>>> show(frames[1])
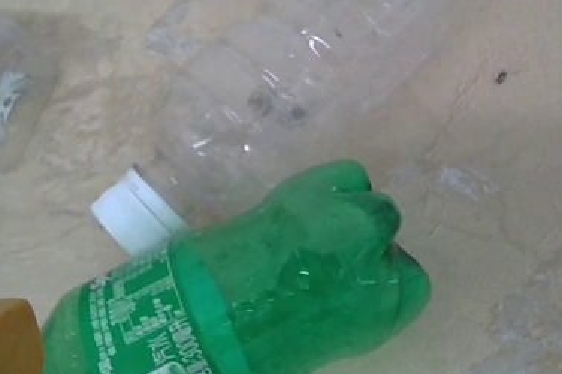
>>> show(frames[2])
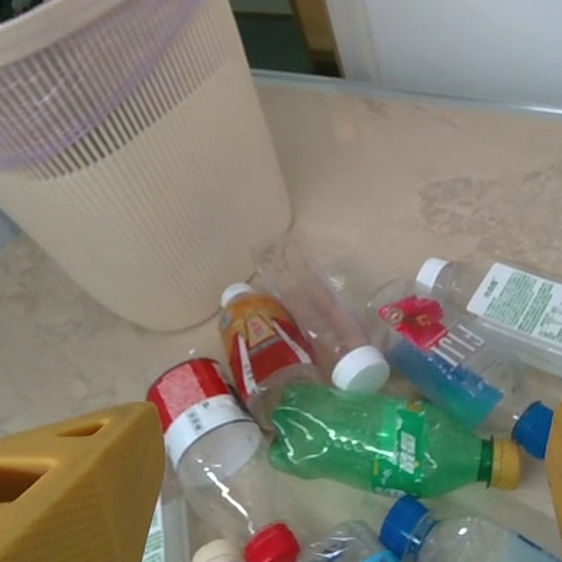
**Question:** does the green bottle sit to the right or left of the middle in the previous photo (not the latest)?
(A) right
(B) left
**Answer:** (B)

